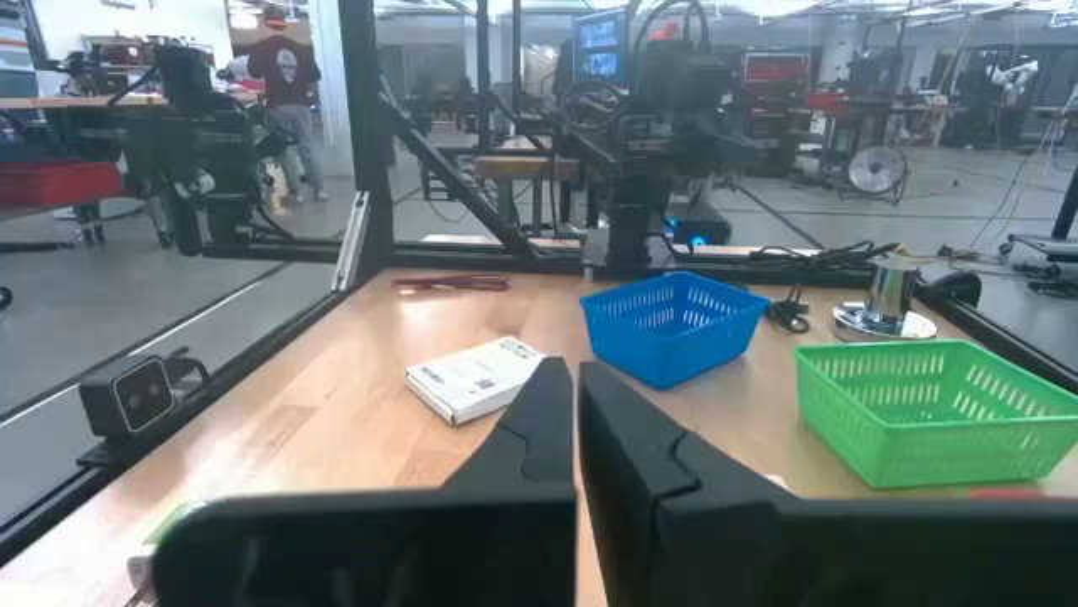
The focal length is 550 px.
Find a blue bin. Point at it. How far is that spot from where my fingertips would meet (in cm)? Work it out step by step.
Where the fingertips would meet: pixel (593, 392), depth ≈ 10.9 cm
Blue bin: pixel (649, 309), depth ≈ 57.7 cm
Forward = object depth - fingertip depth = 57.7 - 10.9 = 46.8 cm
Right of the fingertips ≈ 10.4 cm
Down from the fingertips ≈ -0.8 cm
Total distance = √(forward² + right² + down²) = √(46.8² + 10.4² + (-0.8)²) = 47.9 cm
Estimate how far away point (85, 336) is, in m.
2.206
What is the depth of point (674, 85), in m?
0.576
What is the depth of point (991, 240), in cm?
363.4
